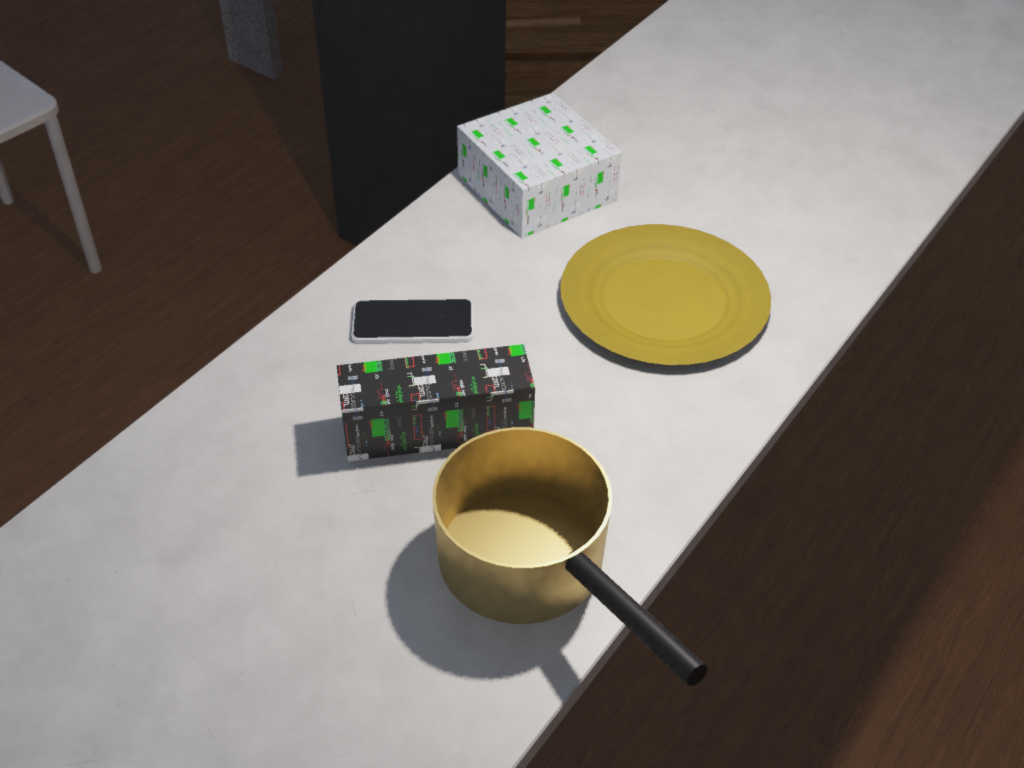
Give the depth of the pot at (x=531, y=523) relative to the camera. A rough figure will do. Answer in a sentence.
The estimated depth of the pot at (x=531, y=523) from the camera is 128 cm.
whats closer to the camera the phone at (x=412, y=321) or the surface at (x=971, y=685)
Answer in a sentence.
Depth-wise, of the phone at (x=412, y=321) and the surface at (x=971, y=685), the nearer is the phone at (x=412, y=321).
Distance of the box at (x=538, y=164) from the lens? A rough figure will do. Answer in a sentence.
The camera is separated from the box at (x=538, y=164) by 158 cm.
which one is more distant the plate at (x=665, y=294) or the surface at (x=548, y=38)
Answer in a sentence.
Of the plate at (x=665, y=294) and the surface at (x=548, y=38), the more remote from the camera is the surface at (x=548, y=38).
